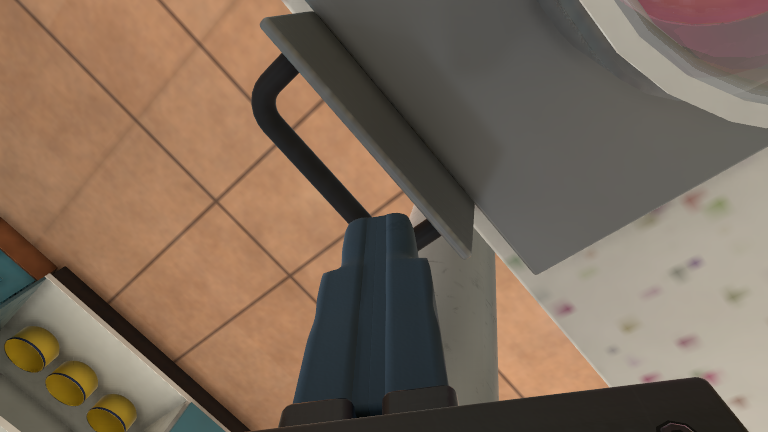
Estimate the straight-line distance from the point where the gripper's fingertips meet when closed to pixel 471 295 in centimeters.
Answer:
28.3

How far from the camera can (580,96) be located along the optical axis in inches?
7.97

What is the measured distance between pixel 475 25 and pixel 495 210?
0.283 feet

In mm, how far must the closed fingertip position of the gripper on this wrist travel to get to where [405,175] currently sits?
42

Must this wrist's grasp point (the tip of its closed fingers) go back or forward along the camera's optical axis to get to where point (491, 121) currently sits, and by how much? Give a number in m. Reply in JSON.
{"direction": "forward", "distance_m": 0.061}

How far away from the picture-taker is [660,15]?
0.390 feet

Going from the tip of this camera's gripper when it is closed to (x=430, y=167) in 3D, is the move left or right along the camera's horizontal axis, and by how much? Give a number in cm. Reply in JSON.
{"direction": "right", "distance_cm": 2.1}

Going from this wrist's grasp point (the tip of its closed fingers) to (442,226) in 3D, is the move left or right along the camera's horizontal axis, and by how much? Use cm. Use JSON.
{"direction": "right", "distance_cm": 2.3}

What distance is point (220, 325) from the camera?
60.79 inches

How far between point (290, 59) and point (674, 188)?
0.175m

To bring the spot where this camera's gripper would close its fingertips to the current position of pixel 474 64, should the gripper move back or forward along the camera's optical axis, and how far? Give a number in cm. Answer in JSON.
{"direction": "forward", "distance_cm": 5.2}

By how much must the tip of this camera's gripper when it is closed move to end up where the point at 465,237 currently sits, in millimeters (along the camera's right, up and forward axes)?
(34, 3, 43)

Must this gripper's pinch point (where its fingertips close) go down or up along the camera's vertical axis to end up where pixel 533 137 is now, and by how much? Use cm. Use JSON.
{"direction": "up", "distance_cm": 4.8}

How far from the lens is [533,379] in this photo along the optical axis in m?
1.387

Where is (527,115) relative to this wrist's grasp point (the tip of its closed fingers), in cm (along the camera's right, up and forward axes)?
(6.4, 5.7, 5.7)

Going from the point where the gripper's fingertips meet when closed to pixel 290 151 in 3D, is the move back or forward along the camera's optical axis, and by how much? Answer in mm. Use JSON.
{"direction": "forward", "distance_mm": 45}

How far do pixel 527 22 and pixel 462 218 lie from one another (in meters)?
0.086

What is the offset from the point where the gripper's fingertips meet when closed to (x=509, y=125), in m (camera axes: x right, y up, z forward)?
(0.057, 0.053, 0.061)

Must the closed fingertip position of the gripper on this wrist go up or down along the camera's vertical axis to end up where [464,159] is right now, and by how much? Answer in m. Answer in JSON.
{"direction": "up", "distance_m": 0.039}

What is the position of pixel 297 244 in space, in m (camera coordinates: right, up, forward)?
(-0.247, -0.081, 1.345)
